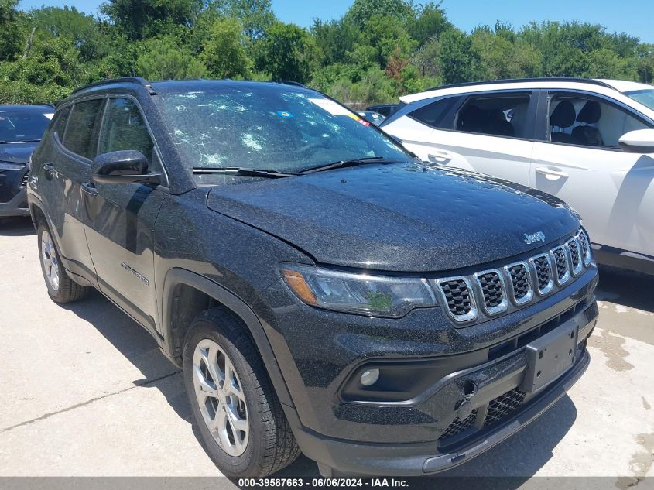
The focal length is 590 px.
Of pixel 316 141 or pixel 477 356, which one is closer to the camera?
pixel 477 356

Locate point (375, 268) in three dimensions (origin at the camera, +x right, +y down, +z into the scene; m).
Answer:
(0.17, 0.08, 2.09)

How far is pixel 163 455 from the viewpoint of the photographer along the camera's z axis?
291 centimetres

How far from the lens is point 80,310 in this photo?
485 cm

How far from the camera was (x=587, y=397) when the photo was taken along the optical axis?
3436mm

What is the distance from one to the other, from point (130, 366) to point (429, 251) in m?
2.50

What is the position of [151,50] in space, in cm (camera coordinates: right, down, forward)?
(-1414, -1564, 4734)

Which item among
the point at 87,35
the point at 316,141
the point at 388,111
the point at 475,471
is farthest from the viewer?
the point at 87,35

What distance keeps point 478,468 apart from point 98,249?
2480 mm

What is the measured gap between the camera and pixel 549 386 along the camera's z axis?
2580 millimetres

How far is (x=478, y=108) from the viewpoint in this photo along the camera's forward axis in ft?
18.9

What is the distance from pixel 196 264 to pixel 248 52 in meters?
58.9

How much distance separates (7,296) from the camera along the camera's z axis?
5.24 meters

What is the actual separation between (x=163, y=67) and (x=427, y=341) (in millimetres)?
45943

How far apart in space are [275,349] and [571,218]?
1.64 m

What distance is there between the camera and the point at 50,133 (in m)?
4.66

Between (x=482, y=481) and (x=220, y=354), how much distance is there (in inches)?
52.1

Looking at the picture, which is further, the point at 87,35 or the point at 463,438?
the point at 87,35

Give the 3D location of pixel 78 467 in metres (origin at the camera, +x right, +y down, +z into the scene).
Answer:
(-1.19, 1.07, 2.82)

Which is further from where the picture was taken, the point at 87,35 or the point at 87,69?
the point at 87,35

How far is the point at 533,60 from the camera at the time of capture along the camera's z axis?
7612 cm

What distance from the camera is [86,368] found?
3.84 metres

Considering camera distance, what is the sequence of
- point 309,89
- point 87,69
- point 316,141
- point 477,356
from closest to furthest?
1. point 477,356
2. point 316,141
3. point 309,89
4. point 87,69
